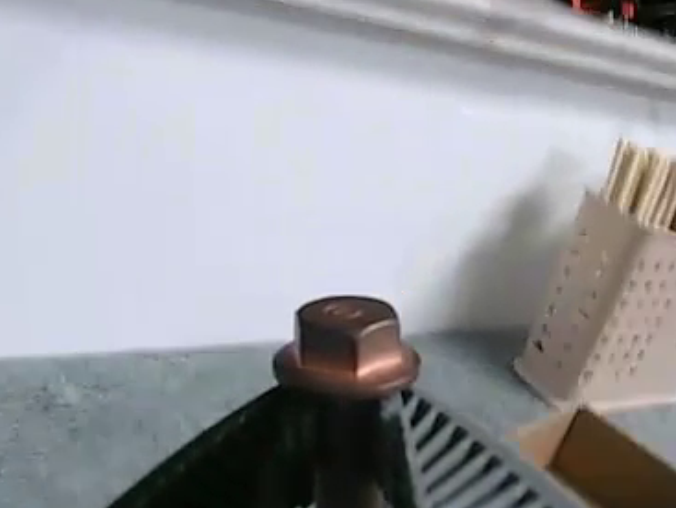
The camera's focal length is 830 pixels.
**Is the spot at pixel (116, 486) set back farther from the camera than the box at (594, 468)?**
no

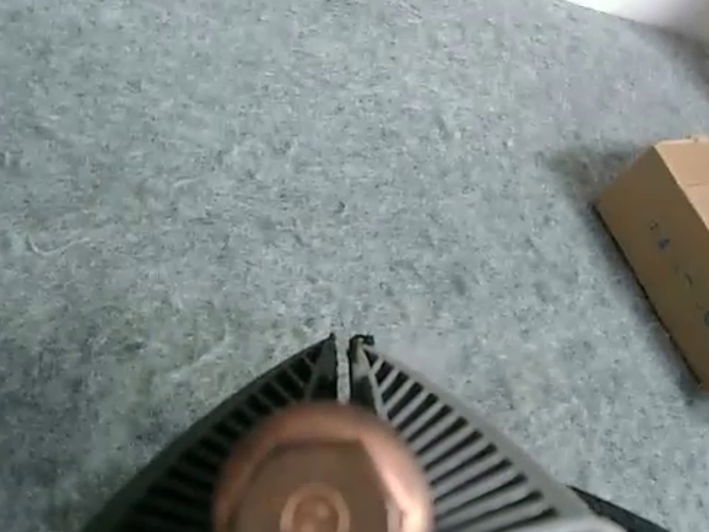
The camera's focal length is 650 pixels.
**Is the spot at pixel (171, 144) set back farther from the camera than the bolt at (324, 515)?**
yes

